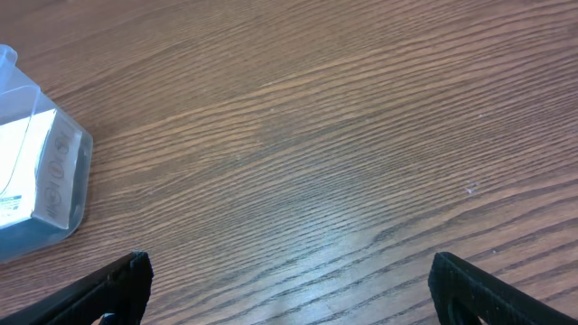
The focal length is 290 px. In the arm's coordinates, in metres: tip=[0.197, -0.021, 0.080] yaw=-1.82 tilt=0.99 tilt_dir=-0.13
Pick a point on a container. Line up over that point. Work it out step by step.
Container: pixel (45, 141)
Spot straight below the gripper: (315, 301)
Error right in the picture ≈ -0.205 m
Error up in the picture ≈ 0.113 m
Picture right, in the arm's axes = (cos(yaw), sin(yaw)) = (cos(-1.82), sin(-1.82)) = (-0.247, -0.969)
Picture up, in the arm's axes = (-sin(yaw), cos(yaw)) = (0.969, -0.247)
Move = error right · picture right + error up · picture up = -0.205 · (-0.247, -0.969) + 0.113 · (0.969, -0.247) = (0.160, 0.171) m
Goal = tip + move = (0.197, -0.021) + (0.160, 0.171) = (0.357, 0.150) m
Distance to move = √(0.160² + 0.171²) = 0.234 m
Lined up before the move (within 0.02 m)? 0.234 ≥ 0.02, so no
